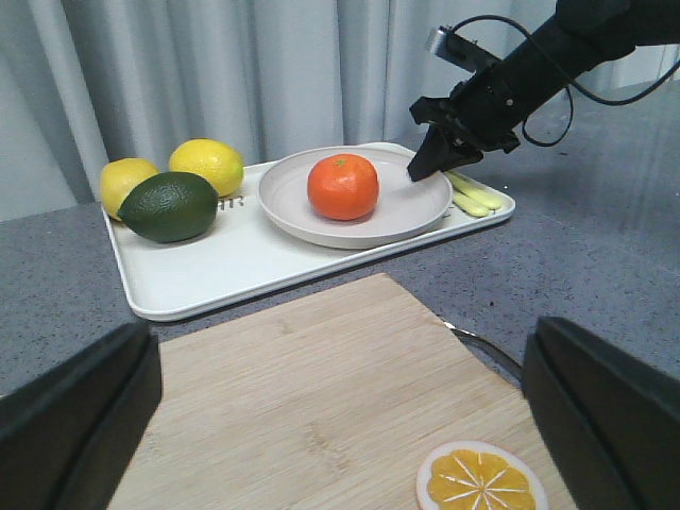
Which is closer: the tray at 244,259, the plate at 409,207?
The tray, by the look of it.
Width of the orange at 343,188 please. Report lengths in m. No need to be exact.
0.07 metres wide.
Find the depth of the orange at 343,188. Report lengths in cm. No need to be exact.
Close to 48 centimetres.
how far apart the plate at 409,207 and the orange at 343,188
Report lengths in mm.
Just about 93 millimetres.
